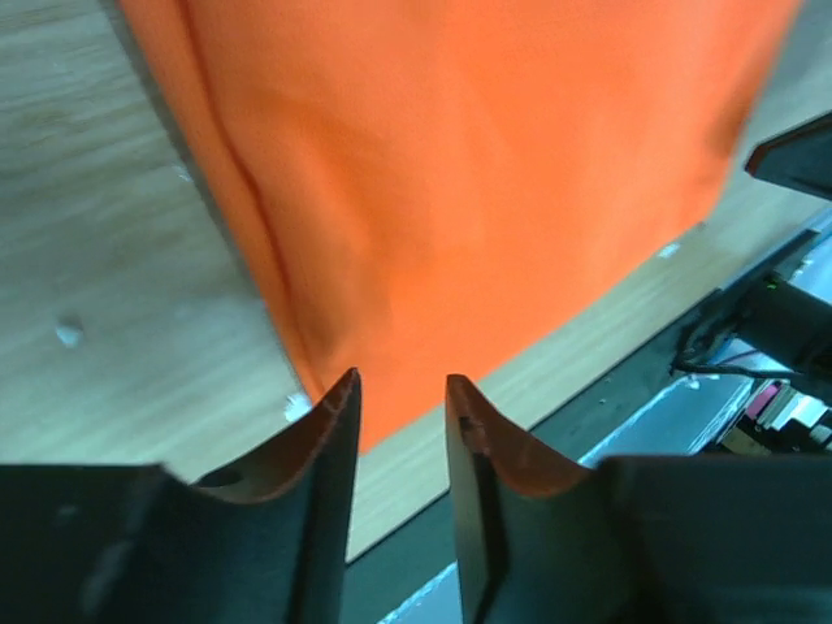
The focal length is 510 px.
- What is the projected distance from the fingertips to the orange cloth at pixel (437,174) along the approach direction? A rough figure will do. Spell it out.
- Four centimetres.
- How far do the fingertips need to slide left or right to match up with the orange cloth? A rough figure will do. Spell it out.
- One centimetre to the right.
